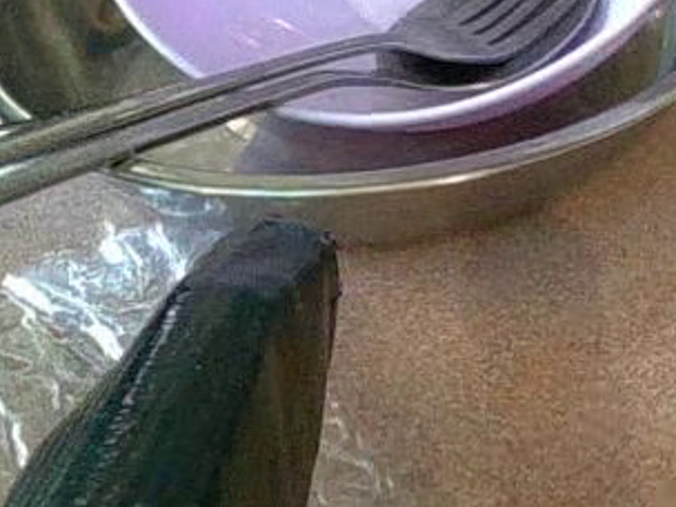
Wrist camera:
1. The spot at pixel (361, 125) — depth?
Approx. 167mm
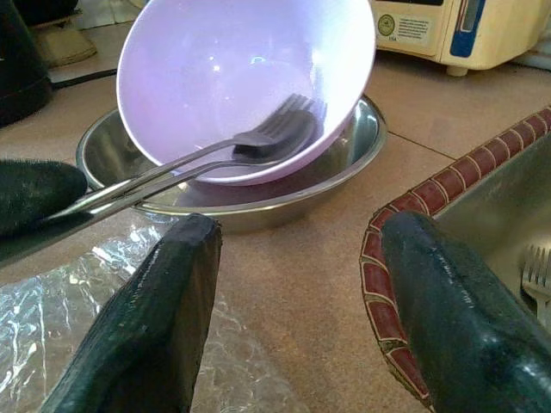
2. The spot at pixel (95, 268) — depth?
Approx. 166mm
